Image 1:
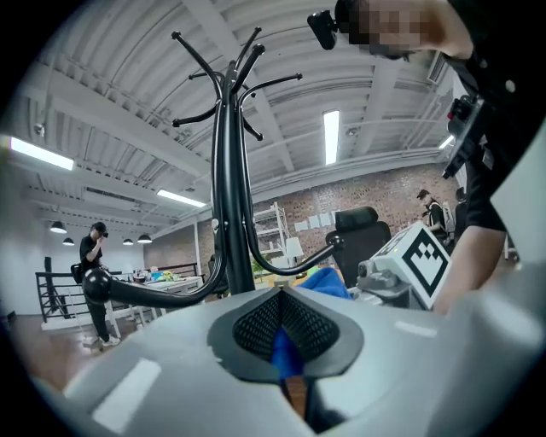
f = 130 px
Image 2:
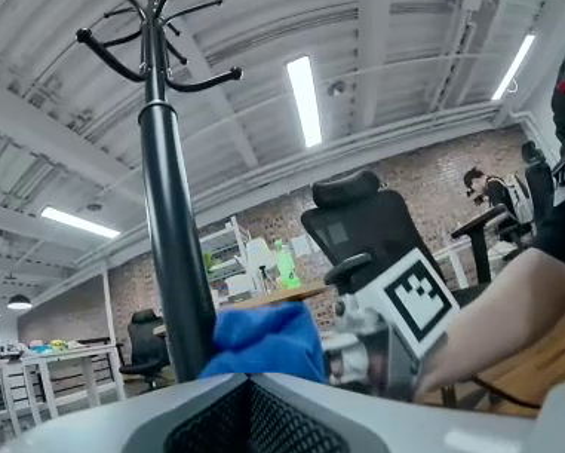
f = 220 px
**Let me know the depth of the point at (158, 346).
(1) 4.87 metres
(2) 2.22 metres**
(2)

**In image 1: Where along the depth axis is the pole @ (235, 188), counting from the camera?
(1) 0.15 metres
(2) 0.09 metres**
(1)

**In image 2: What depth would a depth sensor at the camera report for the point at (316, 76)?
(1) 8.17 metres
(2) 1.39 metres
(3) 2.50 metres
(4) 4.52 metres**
(3)

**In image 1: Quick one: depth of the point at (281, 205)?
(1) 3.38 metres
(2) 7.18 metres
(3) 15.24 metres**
(1)

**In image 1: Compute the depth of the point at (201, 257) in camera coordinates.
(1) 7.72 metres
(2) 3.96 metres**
(2)

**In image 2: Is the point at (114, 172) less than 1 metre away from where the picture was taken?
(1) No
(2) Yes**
(1)

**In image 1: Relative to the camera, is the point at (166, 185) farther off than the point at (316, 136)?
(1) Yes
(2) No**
(1)

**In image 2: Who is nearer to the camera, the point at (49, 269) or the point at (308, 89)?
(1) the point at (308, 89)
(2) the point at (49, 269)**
(1)

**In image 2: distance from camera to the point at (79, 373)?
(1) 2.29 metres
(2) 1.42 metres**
(1)

